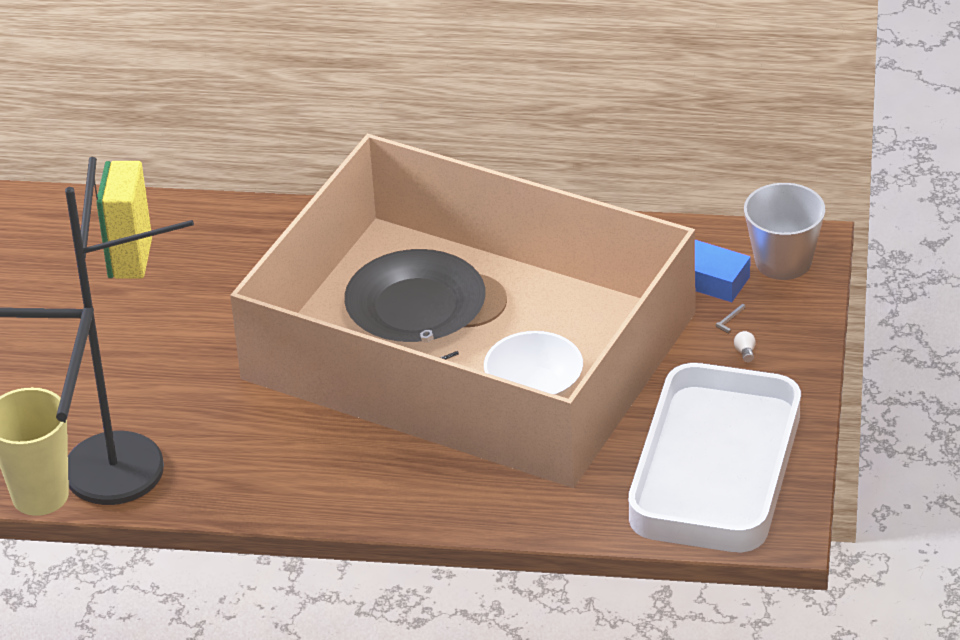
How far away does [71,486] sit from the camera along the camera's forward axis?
354.1 centimetres

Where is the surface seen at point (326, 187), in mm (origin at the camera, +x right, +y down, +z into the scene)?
(-167, -145, 3719)

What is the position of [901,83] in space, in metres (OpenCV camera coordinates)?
(0.667, -0.374, 5.392)

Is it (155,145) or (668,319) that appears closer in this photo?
(668,319)

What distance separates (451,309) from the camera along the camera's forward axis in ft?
12.217

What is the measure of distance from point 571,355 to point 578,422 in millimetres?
169

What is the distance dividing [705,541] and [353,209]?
2.027 ft

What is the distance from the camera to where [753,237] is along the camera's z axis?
3727mm

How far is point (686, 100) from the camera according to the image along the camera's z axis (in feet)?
13.682

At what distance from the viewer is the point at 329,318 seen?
12.250 ft

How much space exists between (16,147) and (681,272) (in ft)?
3.600

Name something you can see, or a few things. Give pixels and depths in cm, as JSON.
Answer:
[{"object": "bulb", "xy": [745, 345], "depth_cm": 364.8}, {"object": "cup", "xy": [784, 228], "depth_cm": 378.5}]

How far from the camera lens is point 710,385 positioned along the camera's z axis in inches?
142.47

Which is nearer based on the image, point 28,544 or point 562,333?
point 562,333

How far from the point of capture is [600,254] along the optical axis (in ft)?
12.215

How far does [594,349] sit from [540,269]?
0.147 meters

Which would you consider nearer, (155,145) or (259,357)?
(259,357)

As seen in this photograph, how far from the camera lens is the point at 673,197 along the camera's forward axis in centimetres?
427.5
